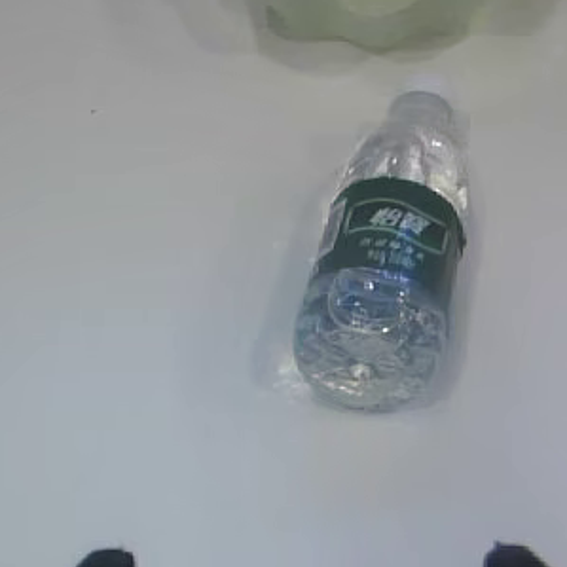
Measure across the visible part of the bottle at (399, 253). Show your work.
True size ≈ 5.6 cm
Edges: (325, 231), (456, 270)
Size in the image = sqrt((456 - 325)^2 + (270 - 231)^2) = 137 px
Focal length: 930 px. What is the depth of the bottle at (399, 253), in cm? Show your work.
Depth = focal length * true size / size in the image = 930 * 5.6 / 137 = 38.0 cm
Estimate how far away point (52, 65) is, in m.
0.551
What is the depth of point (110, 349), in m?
0.420
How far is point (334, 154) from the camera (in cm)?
49.1
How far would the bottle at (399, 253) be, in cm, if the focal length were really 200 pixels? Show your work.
Depth = focal length * true size / size in the image = 200 * 5.6 / 137 = 8.2 cm
